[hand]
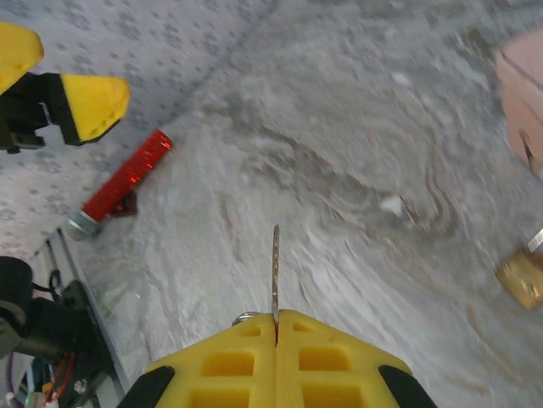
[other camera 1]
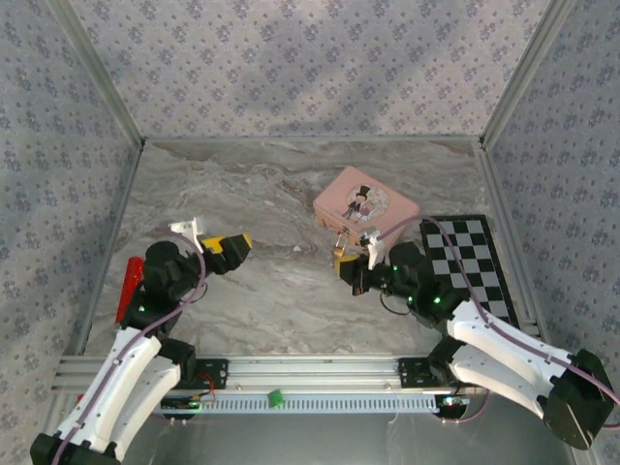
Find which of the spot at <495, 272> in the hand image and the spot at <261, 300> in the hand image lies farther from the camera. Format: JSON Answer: {"value": "spot at <261, 300> in the hand image"}
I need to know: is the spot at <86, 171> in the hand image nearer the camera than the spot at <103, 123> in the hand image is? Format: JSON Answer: {"value": false}
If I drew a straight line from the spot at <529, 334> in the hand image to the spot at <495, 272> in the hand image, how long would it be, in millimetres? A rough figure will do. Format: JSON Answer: {"value_mm": 40}
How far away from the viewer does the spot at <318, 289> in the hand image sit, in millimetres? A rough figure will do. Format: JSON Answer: {"value_mm": 291}
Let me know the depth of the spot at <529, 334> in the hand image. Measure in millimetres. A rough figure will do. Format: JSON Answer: {"value_mm": 200}
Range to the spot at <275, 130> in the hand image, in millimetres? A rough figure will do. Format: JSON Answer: {"value_mm": 464}
